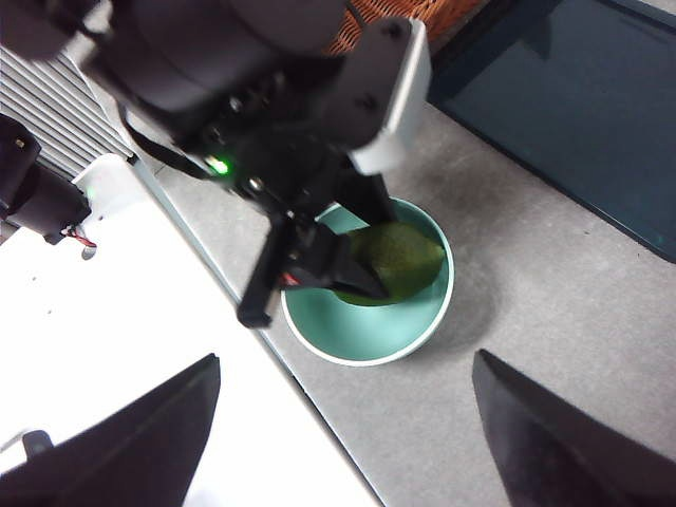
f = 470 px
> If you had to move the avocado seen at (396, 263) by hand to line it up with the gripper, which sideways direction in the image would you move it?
left
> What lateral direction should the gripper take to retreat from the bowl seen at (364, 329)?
left
